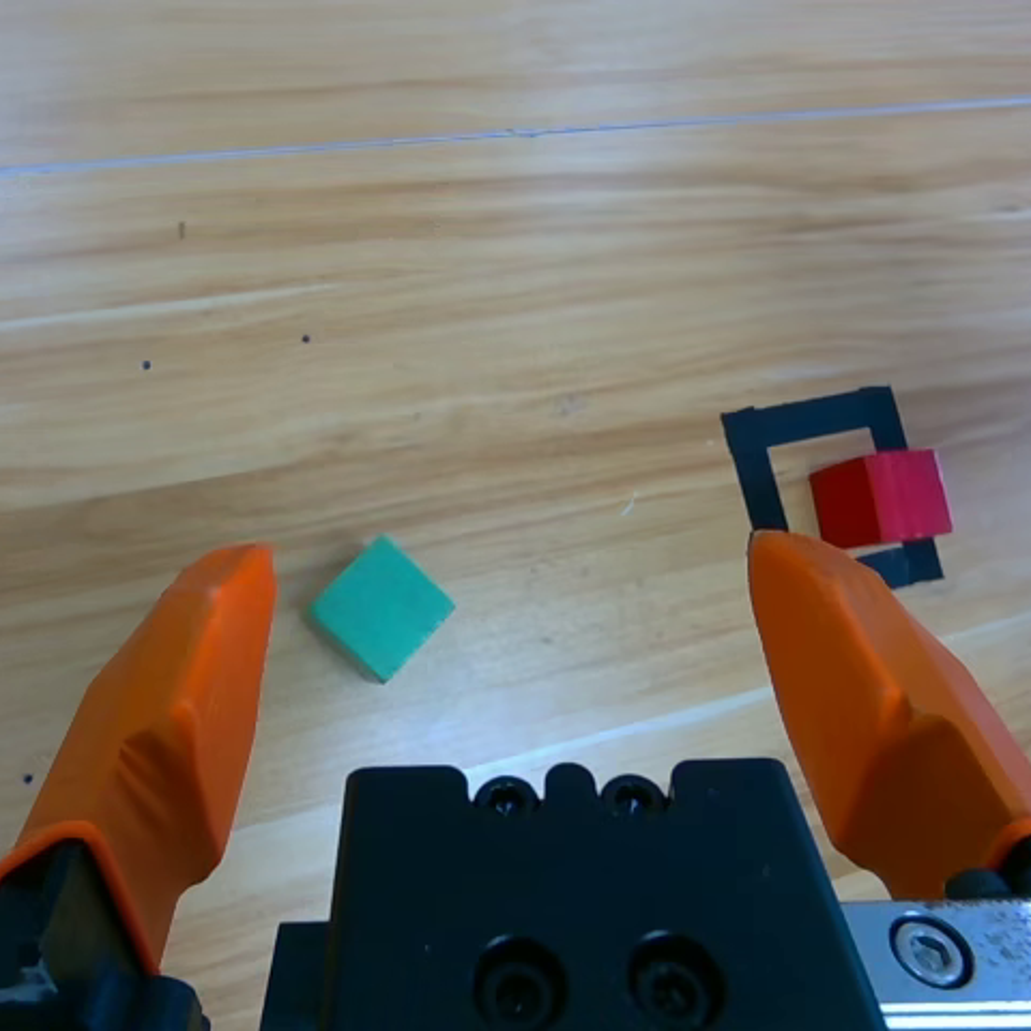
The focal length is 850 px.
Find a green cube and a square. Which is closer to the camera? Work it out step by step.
Green cube: pixel (383, 608), depth ≈ 31.4 cm
Square: pixel (761, 467), depth ≈ 40.9 cm
Depths: 31.4 < 40.9
Closer: green cube
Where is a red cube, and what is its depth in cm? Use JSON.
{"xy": [879, 499], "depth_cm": 37.7}
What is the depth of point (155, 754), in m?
0.09
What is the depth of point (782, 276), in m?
0.43
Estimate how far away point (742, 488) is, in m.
0.41
